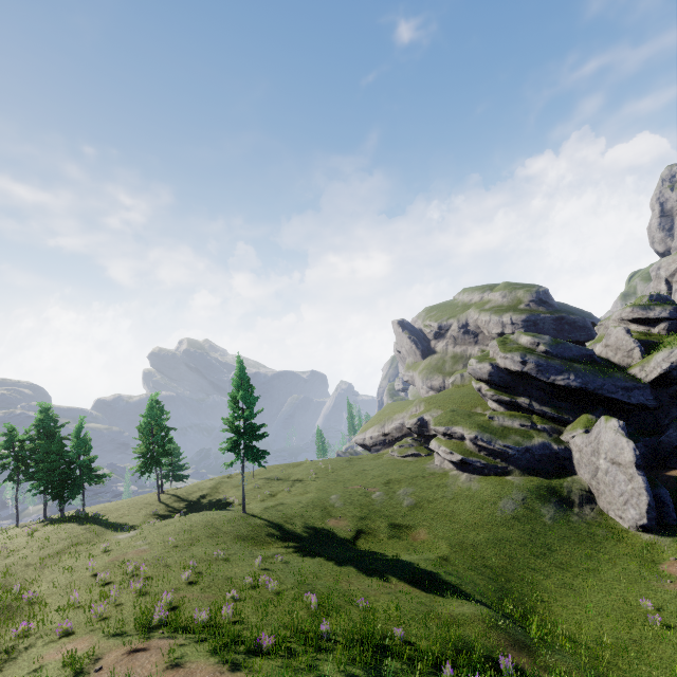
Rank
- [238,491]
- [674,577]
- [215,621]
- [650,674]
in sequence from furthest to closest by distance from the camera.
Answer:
1. [238,491]
2. [674,577]
3. [650,674]
4. [215,621]

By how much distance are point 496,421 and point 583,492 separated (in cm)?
1058

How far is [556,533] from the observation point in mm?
28203

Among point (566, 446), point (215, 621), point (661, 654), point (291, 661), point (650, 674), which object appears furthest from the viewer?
point (566, 446)

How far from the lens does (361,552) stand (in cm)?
2619

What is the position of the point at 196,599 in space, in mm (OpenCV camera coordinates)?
(-7638, 13998, 18172)

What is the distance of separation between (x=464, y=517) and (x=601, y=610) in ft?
37.5

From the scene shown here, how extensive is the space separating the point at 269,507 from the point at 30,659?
21.8m

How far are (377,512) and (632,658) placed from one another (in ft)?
64.1

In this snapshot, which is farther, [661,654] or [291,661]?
[661,654]

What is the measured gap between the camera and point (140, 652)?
12898 millimetres

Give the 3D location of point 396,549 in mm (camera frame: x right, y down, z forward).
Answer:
(4710, 17242, 27656)

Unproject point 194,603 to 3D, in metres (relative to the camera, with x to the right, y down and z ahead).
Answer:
(-7.55, 13.86, 17.70)

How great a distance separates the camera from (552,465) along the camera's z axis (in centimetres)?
3597

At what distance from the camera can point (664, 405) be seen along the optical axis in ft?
113

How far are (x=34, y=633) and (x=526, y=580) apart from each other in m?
28.8

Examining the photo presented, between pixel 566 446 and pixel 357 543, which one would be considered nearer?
pixel 357 543

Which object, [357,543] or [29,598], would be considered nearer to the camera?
[29,598]

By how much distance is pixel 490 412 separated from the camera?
152 ft

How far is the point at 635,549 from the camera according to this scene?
84.3 ft

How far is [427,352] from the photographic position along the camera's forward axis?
258ft

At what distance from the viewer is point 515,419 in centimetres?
3991

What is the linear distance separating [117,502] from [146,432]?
39.1 feet
